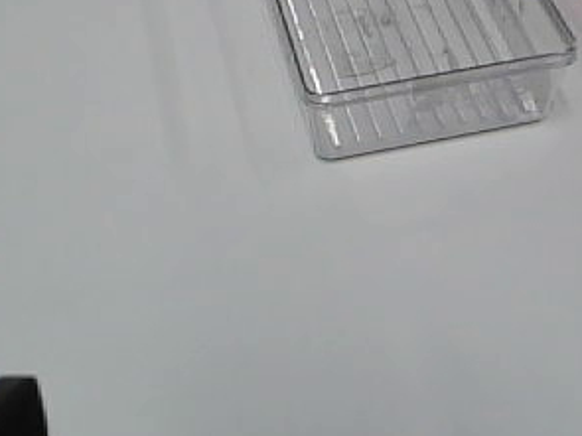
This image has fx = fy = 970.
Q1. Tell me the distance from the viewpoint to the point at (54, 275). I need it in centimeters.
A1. 43.9 centimeters from the camera.

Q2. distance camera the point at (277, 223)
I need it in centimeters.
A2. Somewhere near 45.1 centimeters.

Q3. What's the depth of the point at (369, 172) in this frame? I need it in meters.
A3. It's about 0.469 meters away.

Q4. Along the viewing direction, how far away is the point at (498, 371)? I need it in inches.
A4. Maybe 15.7 inches.

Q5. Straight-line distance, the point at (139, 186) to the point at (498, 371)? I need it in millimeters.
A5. It's about 189 millimeters.

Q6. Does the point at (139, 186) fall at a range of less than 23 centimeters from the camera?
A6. nope

